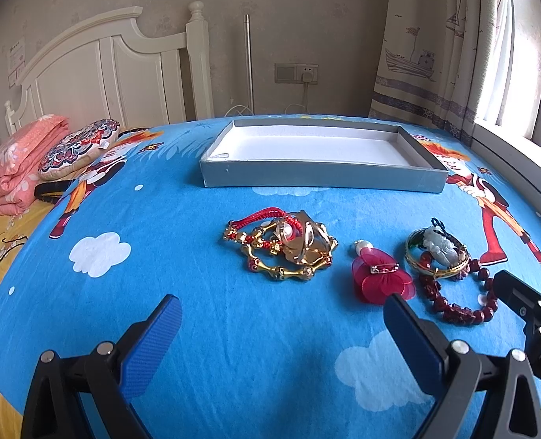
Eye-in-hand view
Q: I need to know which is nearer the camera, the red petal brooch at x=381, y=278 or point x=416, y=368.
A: It's point x=416, y=368.
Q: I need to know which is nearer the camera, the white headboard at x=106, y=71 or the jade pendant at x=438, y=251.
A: It's the jade pendant.
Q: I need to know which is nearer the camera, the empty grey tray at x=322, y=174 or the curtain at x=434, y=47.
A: It's the empty grey tray.
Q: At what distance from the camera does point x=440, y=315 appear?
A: The camera is 13.2 cm from point x=440, y=315.
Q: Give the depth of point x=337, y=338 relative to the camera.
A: I'd say 13.1 cm.
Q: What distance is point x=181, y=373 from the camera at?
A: It's 11.6 cm away.
